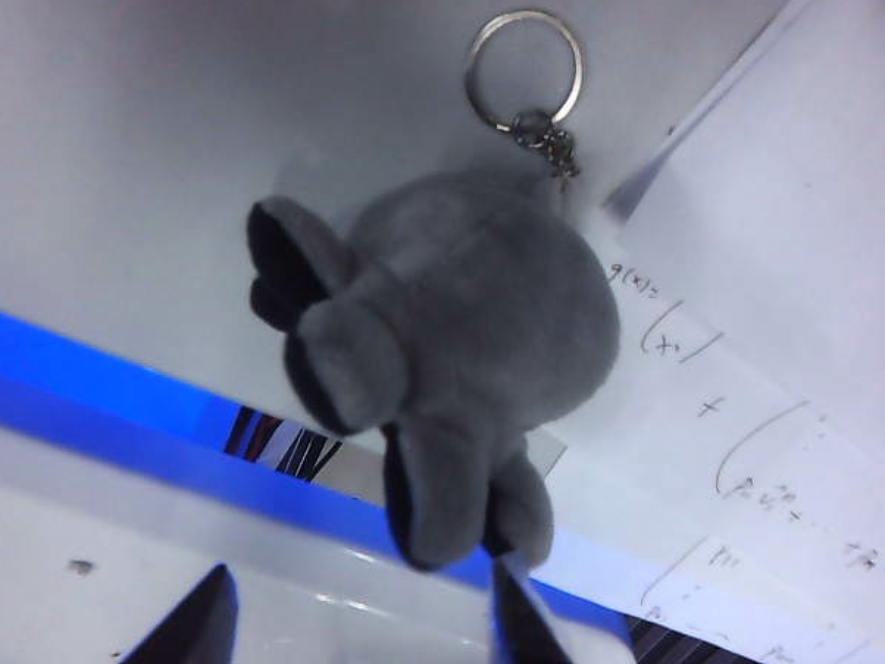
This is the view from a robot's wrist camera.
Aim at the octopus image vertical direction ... Up
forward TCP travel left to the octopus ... 2.9 cm
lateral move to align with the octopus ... 1.3 cm to the right
